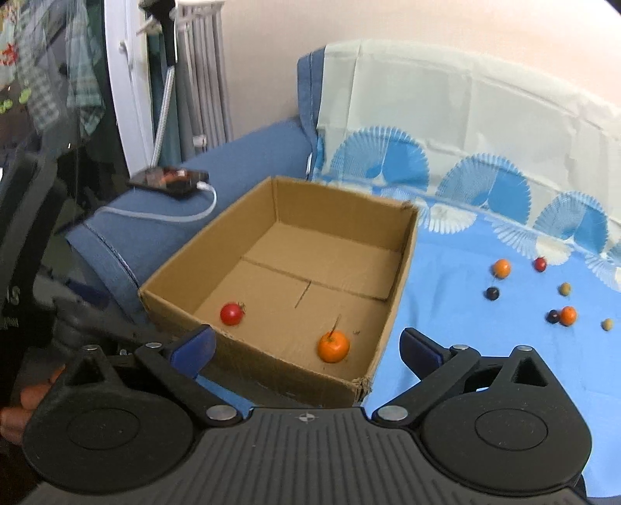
Input: Tell me: the spot at pixel (x=311, y=124) or the spot at pixel (x=126, y=377), which is nearer the camera?
Output: The spot at pixel (x=126, y=377).
Input: Estimate how far from the lens the spot at pixel (x=270, y=445) is. Give it in cm. A rough figure will do.
Output: 5 cm.
Input: Is it the spot at pixel (x=162, y=257) or the spot at pixel (x=377, y=248) that's closer to the camera?
Output: The spot at pixel (x=162, y=257).
Input: If I drew a straight line from the spot at pixel (x=126, y=377) to the spot at pixel (x=162, y=257), how long would it be? Give it in cm. A rough figure will do.
Output: 34 cm.
Input: What depth does the camera see the spot at pixel (x=492, y=184) at? Give it in cm. A rough figure will do.
Output: 61 cm.
Input: Tell me the distance between the spot at pixel (x=492, y=184) and the spot at pixel (x=377, y=248). Give it in cm. A rough figure will do.
Output: 39 cm.
Input: Give the depth of the spot at pixel (x=287, y=246) relative to the camera. Give it in cm. A rough figure will do.
Output: 53 cm.
